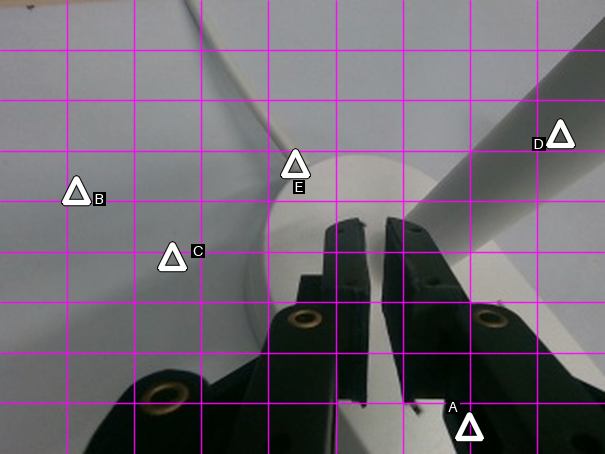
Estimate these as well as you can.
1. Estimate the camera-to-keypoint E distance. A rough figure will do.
Roughly 0.17 metres
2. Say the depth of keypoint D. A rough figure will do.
Roughly 0.08 metres
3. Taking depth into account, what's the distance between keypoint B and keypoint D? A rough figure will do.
Roughly 0.16 metres
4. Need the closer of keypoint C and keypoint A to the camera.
Keypoint A
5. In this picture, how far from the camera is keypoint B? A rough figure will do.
Roughly 0.16 metres
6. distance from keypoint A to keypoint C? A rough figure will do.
Roughly 0.12 metres
